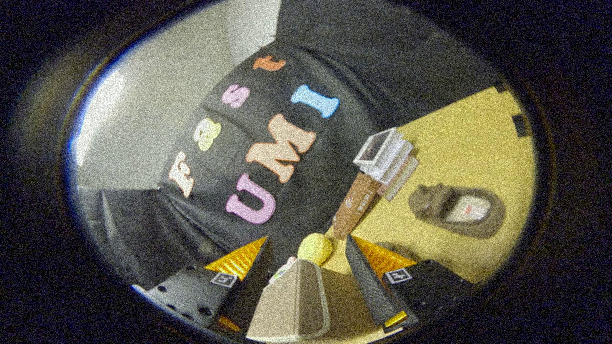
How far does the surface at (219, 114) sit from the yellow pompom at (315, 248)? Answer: 118.9cm
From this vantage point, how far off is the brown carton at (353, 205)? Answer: 54.2cm
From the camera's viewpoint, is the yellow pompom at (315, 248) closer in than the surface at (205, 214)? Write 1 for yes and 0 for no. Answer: 1
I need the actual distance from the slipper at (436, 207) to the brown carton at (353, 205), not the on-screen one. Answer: 37.1cm
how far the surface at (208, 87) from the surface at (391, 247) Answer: 165.4cm
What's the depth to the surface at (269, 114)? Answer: 94.5cm
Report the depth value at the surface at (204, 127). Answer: 96.0cm
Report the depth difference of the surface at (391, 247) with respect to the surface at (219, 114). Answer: -66.6cm
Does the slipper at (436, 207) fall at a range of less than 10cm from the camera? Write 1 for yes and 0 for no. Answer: 0
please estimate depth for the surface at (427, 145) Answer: 40.7cm
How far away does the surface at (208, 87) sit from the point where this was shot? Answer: 92.5cm
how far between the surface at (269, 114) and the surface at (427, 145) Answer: 92.4cm
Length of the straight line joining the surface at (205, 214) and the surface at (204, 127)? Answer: 76.2cm
